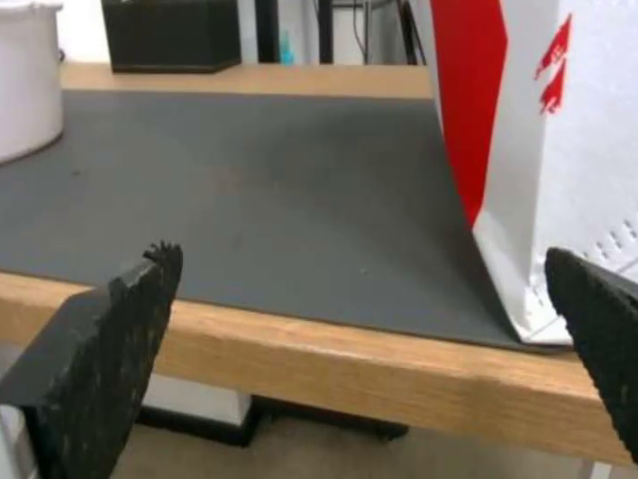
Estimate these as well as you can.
Q: From where the camera stands, is point <604, 136> or point <164, 22> closer? Format: JSON
A: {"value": "point <604, 136>"}
Q: How far apart, point to point, are point <359, 468> and point <433, 451>? Use centimetres. Format: JSON
A: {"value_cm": 20.3}
Q: Does point <192, 230> sit beyond the 50 centimeters mark from the camera? Format: JSON
A: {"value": false}
Q: Taking depth into account, what's the distance between point <252, 254> and point <192, 230>? Use centimetres. Format: JSON
A: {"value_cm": 5.6}
